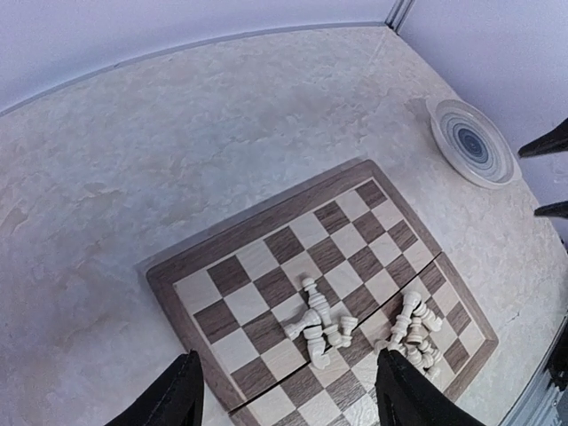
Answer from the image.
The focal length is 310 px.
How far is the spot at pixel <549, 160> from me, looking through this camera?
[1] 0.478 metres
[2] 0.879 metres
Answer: 1
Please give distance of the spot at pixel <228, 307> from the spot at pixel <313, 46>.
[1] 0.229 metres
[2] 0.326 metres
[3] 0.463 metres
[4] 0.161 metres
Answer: 3
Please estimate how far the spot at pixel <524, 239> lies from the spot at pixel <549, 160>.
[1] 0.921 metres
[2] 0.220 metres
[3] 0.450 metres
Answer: 2
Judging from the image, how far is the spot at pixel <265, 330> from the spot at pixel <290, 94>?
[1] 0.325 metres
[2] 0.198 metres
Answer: 1
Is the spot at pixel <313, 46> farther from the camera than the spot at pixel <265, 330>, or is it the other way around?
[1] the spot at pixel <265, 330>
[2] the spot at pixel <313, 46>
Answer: 2
